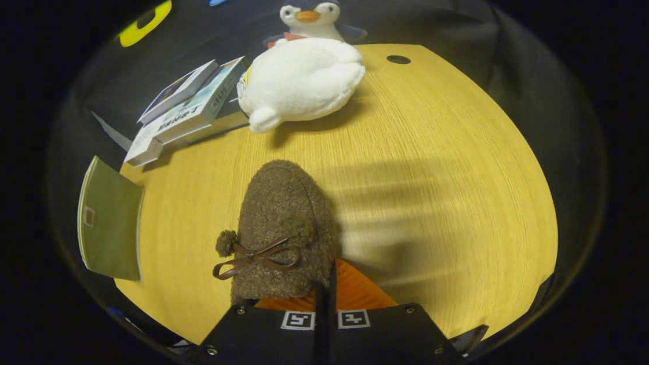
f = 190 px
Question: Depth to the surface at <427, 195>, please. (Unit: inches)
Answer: 7.6in

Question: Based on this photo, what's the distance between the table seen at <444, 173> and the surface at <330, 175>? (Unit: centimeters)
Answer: 14.2cm

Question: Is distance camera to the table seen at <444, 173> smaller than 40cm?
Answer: yes

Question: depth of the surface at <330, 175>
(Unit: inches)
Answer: 8.9in

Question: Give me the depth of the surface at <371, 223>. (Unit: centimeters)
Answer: 19.3cm

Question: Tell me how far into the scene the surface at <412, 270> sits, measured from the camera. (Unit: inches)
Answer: 6.4in

